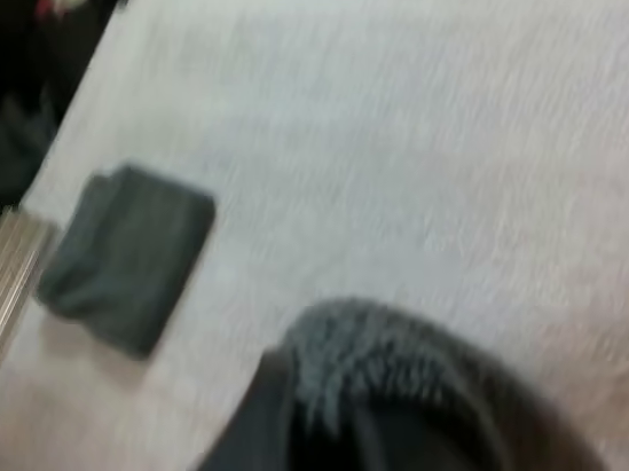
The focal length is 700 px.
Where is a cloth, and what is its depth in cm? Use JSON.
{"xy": [115, 276], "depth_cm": 61.0}
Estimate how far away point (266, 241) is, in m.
0.570
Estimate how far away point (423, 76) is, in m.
0.549
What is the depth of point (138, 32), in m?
0.732
